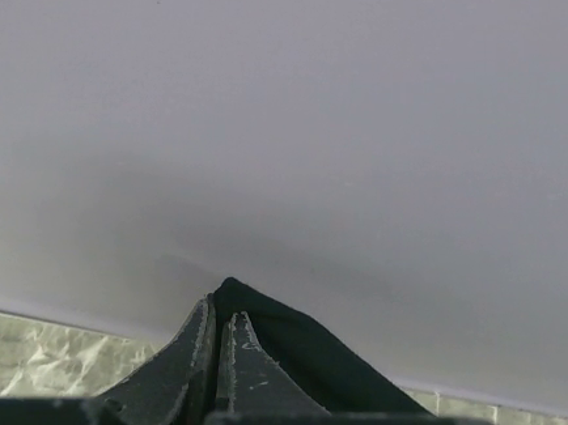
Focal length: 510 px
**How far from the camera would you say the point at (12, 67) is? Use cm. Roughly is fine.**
That's 13 centimeters.

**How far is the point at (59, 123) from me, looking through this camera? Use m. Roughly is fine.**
About 0.15 meters.

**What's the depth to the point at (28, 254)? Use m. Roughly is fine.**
Somewhere near 0.21 meters.

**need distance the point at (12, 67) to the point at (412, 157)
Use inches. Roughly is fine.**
approx 5 inches

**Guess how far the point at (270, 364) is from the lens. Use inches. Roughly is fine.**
About 4 inches from the camera.

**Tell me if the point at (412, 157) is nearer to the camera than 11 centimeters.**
no

